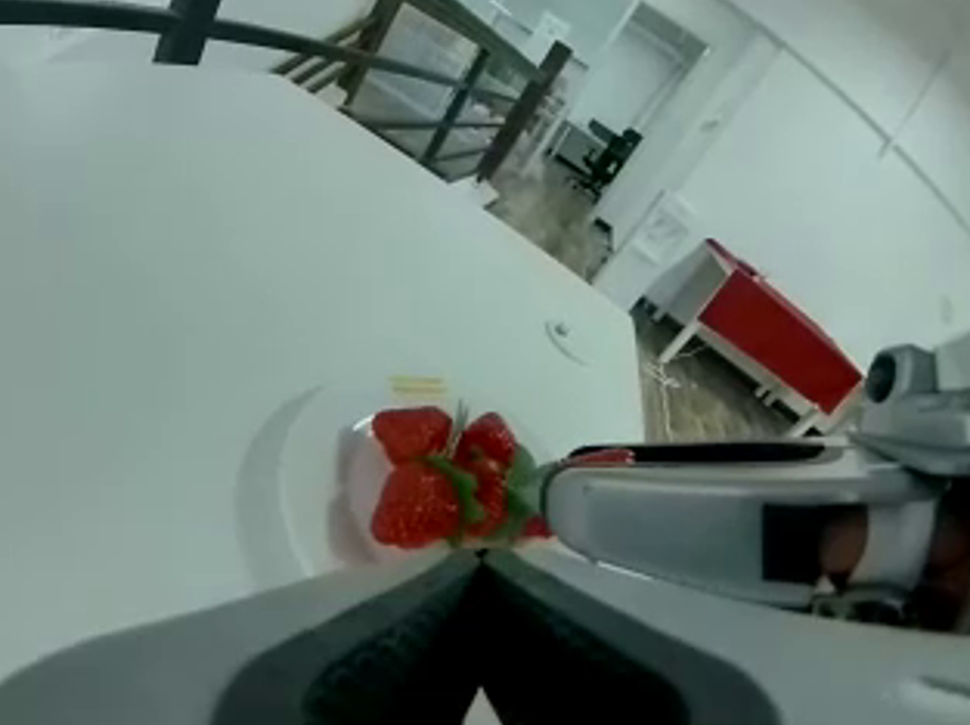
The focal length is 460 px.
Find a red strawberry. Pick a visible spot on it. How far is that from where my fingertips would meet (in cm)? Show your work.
Where the fingertips would meet: at (511, 538), depth ≈ 11.0 cm
Red strawberry: at (416, 512), depth ≈ 16.4 cm
Forward = object depth − fingertip depth = 16.4 − 11.0 = 5.4 cm
Right of the fingertips ≈ -3.1 cm
Down from the fingertips ≈ 1.7 cm
Distance = √(forward² + right² + down²) = √(5.4² + (-3.1)² + 1.7²) = 6.5 cm
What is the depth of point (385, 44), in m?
4.142
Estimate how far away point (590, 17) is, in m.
4.355
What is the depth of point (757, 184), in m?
2.981
